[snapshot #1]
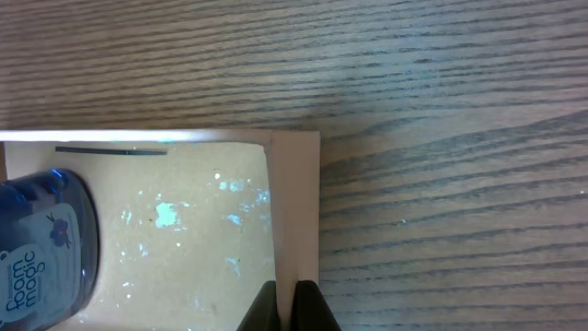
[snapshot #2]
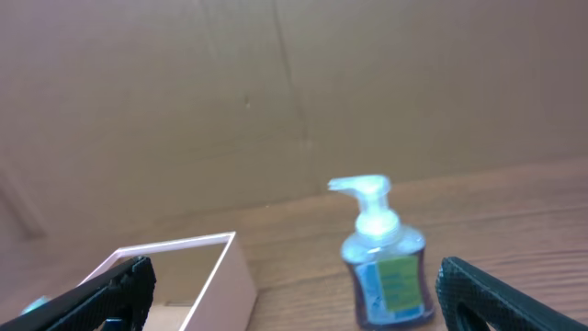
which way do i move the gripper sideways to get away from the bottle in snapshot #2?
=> left
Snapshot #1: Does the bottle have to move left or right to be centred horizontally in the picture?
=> right
